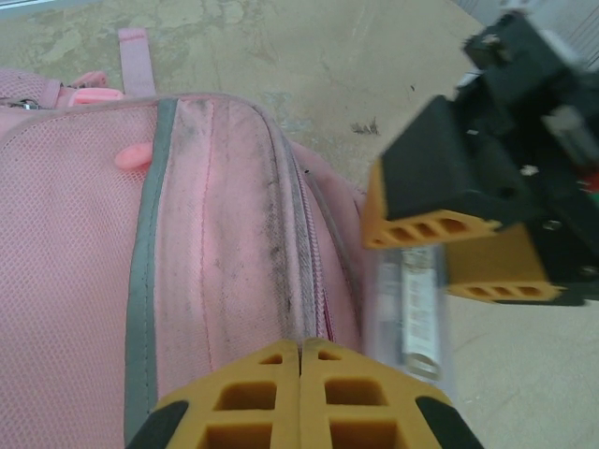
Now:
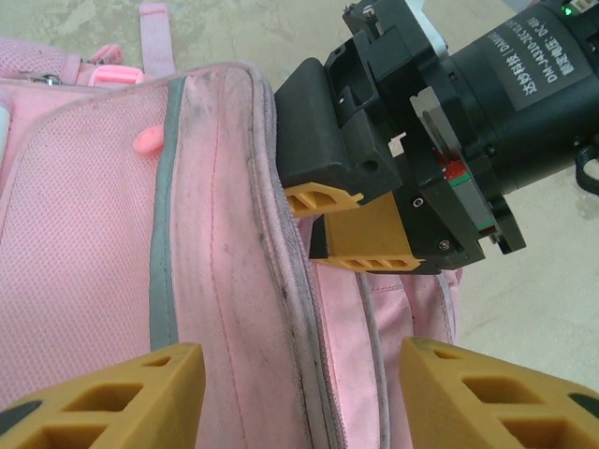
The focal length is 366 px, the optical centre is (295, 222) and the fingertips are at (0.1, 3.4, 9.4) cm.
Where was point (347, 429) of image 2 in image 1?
out of view
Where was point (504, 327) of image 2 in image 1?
[493, 343]
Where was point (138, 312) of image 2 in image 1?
[112, 333]
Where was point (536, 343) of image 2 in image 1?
[525, 359]
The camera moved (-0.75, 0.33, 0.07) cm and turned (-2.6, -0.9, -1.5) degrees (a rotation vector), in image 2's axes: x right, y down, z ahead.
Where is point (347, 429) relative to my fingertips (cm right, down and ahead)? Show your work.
In image 1: out of view, so can't triangulate
Estimated depth ≈ 17.2 cm
Right of the camera ≈ 2.5 cm
Down from the camera ≈ 9.9 cm
Offset = (right, down, depth) - fingertips = (2.5, 9.9, 17.2) - (0.1, 3.4, 9.4) = (2.4, 6.5, 7.8) cm
If I closed now, would that point be between the fingertips? no
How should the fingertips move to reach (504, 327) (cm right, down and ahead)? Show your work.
In image 1: (493, 343)
Lens distortion: small
With the camera's turn undone = (493, 343) rotated by (2.6, 0.9, 1.5) degrees = (495, 331)
Parallax in x = 495 - 504 = -9 px, too small to triangulate
Estimated depth ≈ 27.5 cm
Right of the camera ≈ 15.9 cm
Down from the camera ≈ 8.0 cm
Offset = (right, down, depth) - fingertips = (15.9, 8.0, 27.5) - (0.1, 3.4, 9.4) = (15.8, 4.6, 18.1) cm
If I closed now, would that point be between the fingertips? no
